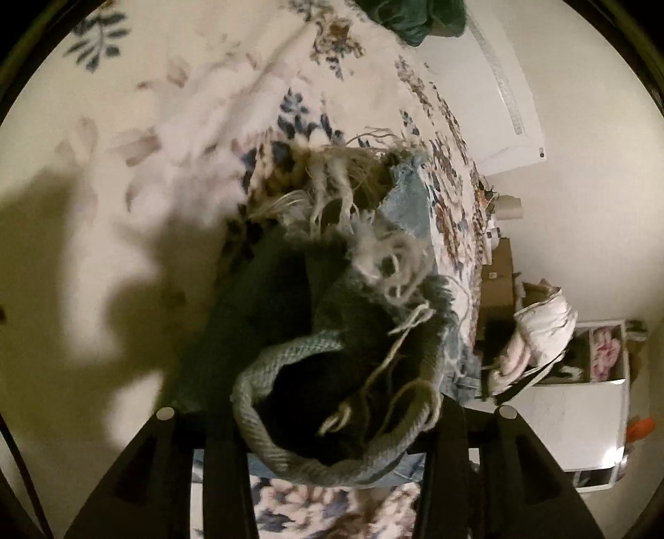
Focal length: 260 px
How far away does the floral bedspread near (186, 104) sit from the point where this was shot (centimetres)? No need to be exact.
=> Roughly 13 centimetres.
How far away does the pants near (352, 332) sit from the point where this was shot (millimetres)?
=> I'd say 91 millimetres.
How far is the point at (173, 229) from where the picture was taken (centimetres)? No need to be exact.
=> The point at (173, 229) sits about 13 centimetres away.
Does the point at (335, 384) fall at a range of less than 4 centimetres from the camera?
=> no
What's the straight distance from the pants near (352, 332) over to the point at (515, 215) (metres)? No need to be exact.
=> Close to 1.76 metres.
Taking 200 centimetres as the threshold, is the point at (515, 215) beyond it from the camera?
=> no
